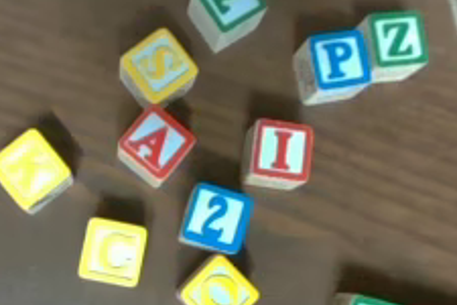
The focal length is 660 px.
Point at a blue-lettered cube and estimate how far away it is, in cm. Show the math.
Position in the image: (334, 59)
Endpoints: (326, 32), (337, 100)
Span in the image = √((337 - 326)² + (100 - 32)²) = 69 px
Real span ≈ 3.6 cm
Depth = focal length × real span / span in the image = 660 × 3.6 / 69 = 34.4 cm
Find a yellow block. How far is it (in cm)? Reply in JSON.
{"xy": [216, 293], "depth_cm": 32.7}
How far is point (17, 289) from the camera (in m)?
0.348
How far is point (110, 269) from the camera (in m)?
0.324
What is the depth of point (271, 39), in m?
0.374
